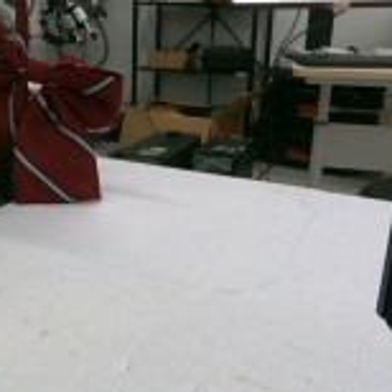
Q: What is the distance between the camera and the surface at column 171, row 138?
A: 194.0 cm.
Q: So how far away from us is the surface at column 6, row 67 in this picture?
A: 37.3 cm.
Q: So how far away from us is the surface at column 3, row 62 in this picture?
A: 37.2 cm.
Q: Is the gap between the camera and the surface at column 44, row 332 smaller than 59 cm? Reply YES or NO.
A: YES.
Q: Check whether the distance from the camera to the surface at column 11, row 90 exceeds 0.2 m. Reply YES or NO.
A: YES.
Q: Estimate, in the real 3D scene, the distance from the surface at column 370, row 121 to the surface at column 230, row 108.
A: 63.5 cm.
